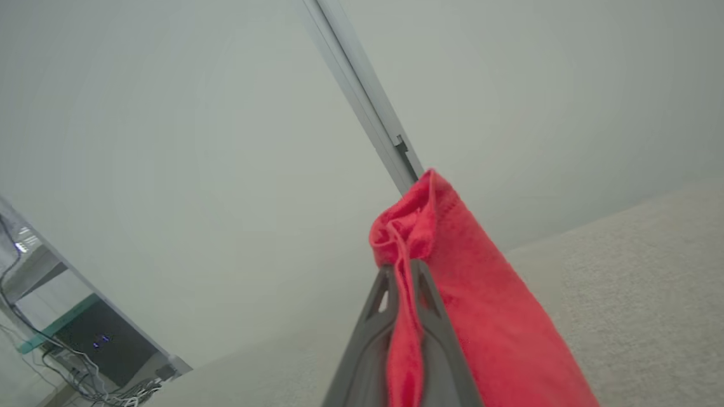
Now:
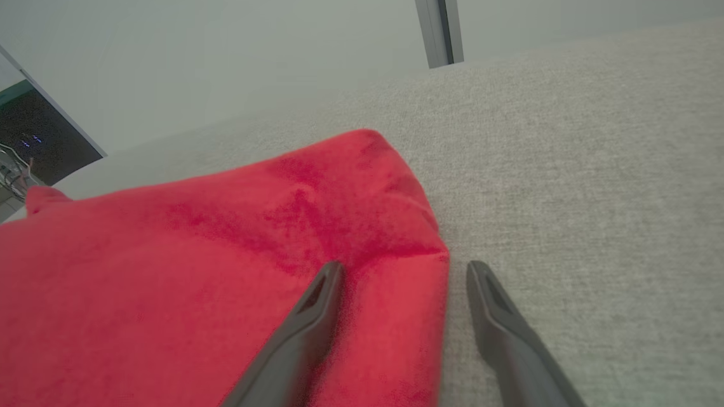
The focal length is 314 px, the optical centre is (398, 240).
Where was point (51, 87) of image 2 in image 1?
[127, 307]
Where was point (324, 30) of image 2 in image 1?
[343, 236]
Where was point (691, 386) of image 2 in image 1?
out of view
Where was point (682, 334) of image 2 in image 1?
out of view
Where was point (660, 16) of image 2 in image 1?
[603, 178]
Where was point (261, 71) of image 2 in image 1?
[297, 271]
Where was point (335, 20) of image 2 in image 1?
[351, 229]
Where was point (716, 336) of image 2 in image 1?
out of view
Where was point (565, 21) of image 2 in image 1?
[528, 197]
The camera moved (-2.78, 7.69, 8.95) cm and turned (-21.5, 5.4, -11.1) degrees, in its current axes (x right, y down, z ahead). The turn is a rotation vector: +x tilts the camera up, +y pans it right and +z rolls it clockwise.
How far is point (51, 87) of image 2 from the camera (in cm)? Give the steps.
Match in image 1: (127, 307)
Lens distortion: too large to triangulate
Depth by eye ≈ 68.5 cm
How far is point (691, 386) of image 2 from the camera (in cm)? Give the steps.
Match in image 1: out of view, so can't triangulate
Depth by eye ≈ 6.9 cm
